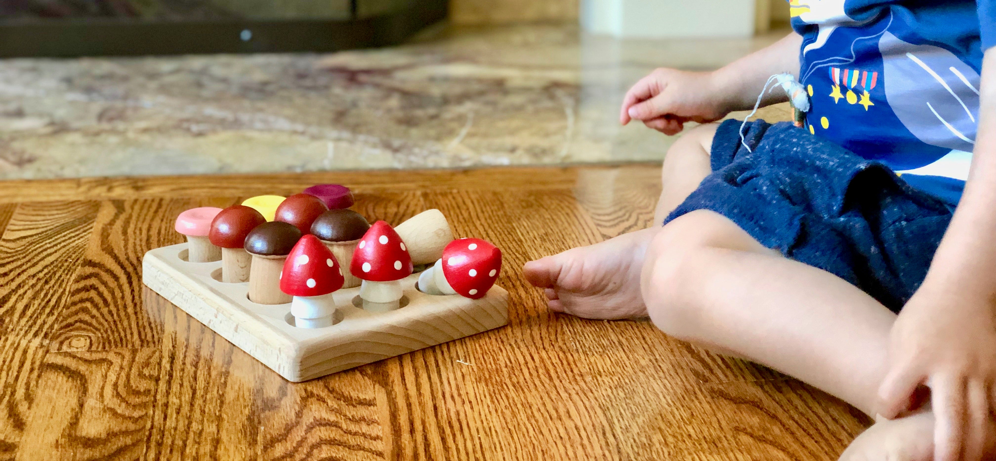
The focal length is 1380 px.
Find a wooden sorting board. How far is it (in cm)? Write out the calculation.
Position in the image: (318, 341)
Edge pixels: (144, 282), (503, 324)
Apparent size = sqrt((503 - 144)^2 + (324 - 282)^2) = 361 px
Physical size: about 23.0 cm
Distance from the camera = focal length * physical size / apparent size = 1380 * 23.0 / 361 = 87.9 cm
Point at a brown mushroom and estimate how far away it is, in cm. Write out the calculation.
Position in the image: (269, 260)
Edge pixels: (263, 303), (275, 221)
Apparent size = sqrt((275 - 263)^2 + (303 - 221)^2) = 83 px
Physical size: about 5.3 cm
Distance from the camera = focal length * physical size / apparent size = 1380 * 5.3 / 83 = 88.1 cm
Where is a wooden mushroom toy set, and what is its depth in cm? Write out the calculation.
Position in the image: (328, 280)
Edge pixels: (142, 265), (507, 295)
Apparent size = sqrt((507 - 142)^2 + (295 - 265)^2) = 366 px
Physical size: about 23.6 cm
Distance from the camera = focal length * physical size / apparent size = 1380 * 23.6 / 366 = 89.0 cm
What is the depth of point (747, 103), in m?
1.029
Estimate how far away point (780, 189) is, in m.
0.853
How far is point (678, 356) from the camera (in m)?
0.890
